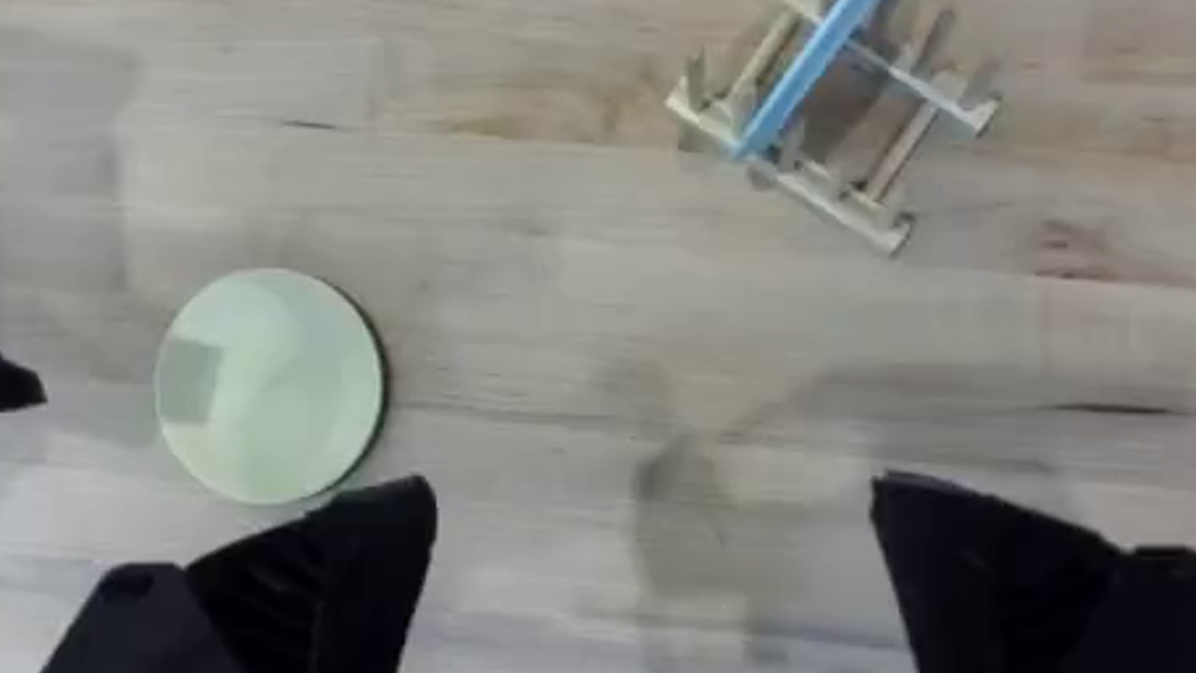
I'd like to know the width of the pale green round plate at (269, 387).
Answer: roughly 4.6 inches
